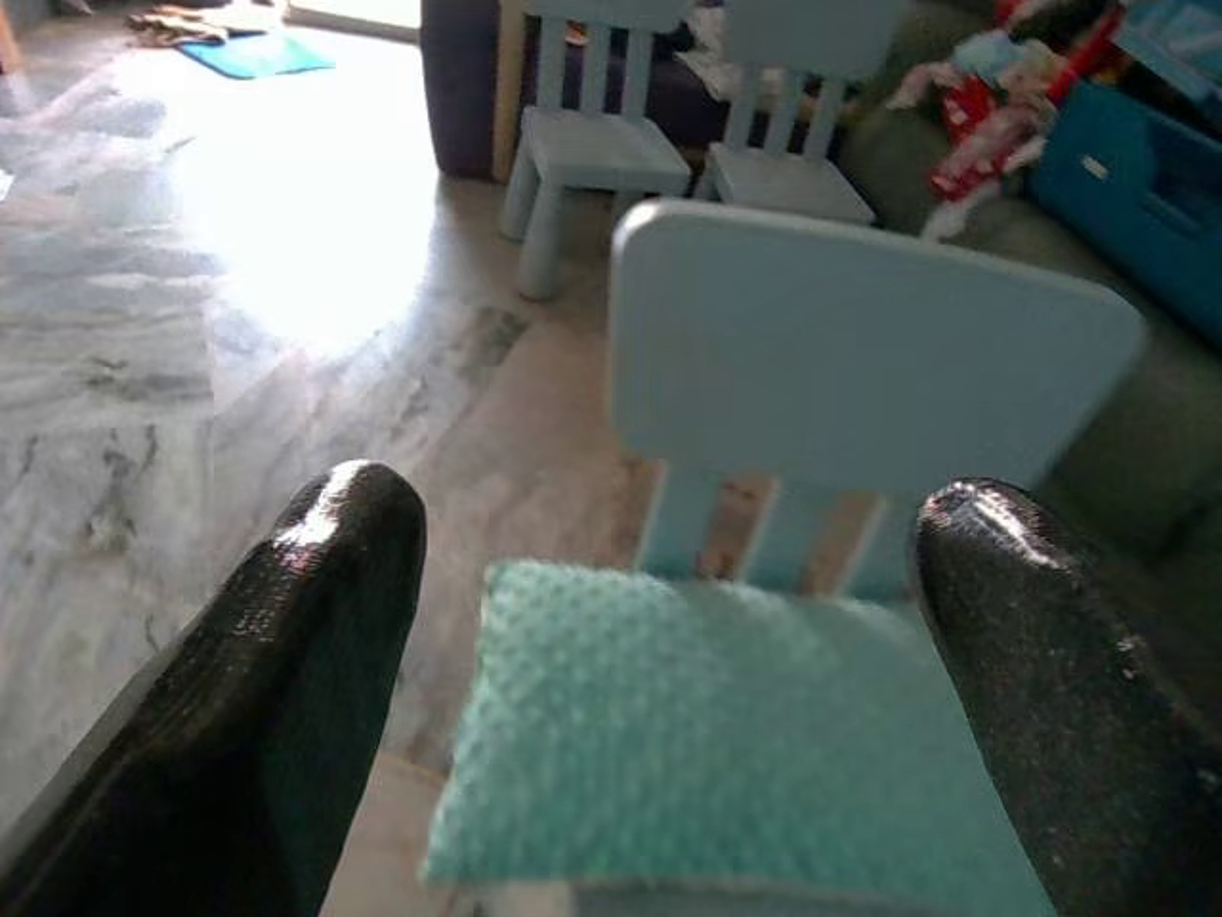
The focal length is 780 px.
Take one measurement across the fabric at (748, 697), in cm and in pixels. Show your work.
Actual size ~ 20.9 cm
Edges: (738, 878), (755, 590)
Apparent size = sqrt((755 - 738)**2 + (878 - 590)**2) = 289 px
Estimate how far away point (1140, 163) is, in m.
1.027
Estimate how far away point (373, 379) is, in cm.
128.1
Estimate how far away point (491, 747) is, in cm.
50.3
